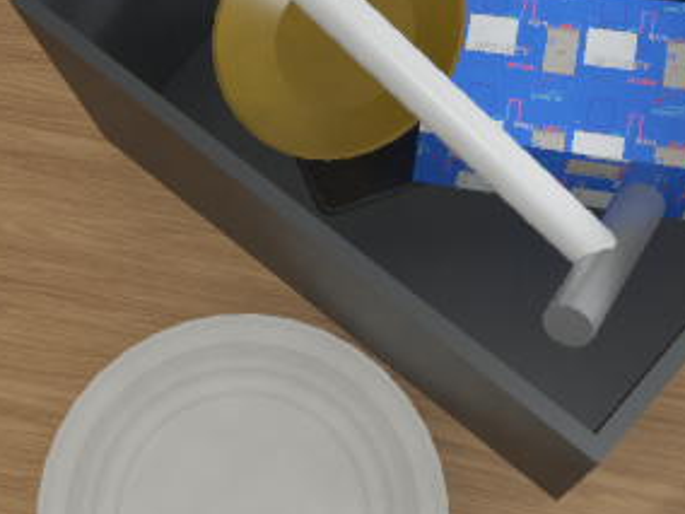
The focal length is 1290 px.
Query: What depth would a depth sensor at the camera report for the hammer at pixel (432, 100)?
Result: 26.7 in.
Query: Compute the depth of the spot at (618, 351) in camera coordinates.
Result: 33.7 in.
Query: Which is farther out, the spot at (435, 254) or the spot at (584, 97)?
Result: The spot at (435, 254).
Query: Estimate the camera's range to the spot at (358, 95).
Result: 29.6 in.
